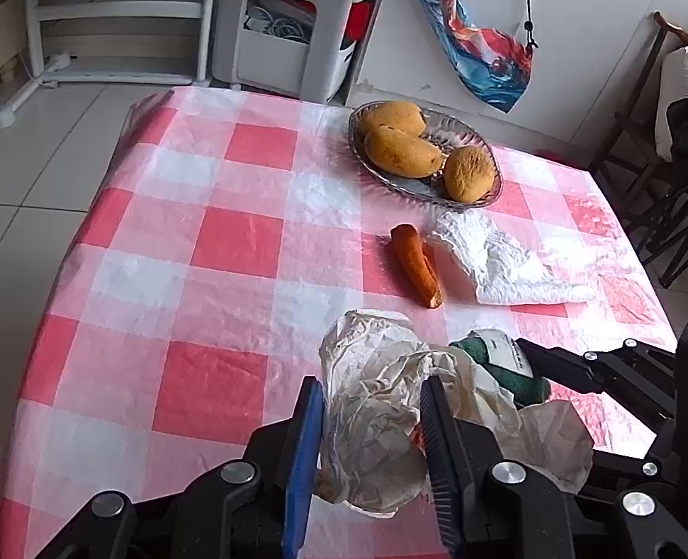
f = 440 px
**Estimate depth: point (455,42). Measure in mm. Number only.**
1011

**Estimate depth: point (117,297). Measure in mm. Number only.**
235

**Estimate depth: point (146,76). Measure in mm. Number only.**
1146

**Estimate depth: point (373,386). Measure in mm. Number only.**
130

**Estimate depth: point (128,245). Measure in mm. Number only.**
259

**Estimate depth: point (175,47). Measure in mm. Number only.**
1216

